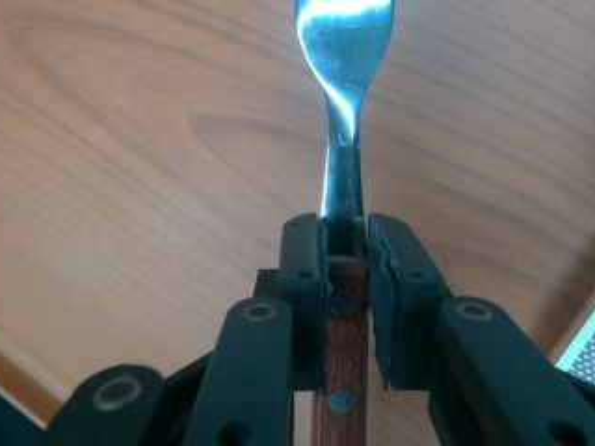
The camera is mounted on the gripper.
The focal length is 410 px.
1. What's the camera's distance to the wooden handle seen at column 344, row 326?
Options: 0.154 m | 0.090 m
0.090 m
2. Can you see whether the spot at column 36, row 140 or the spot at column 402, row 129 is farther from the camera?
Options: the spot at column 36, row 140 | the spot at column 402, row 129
the spot at column 36, row 140
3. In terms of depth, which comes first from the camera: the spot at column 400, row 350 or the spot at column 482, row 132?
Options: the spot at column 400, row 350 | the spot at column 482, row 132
the spot at column 400, row 350
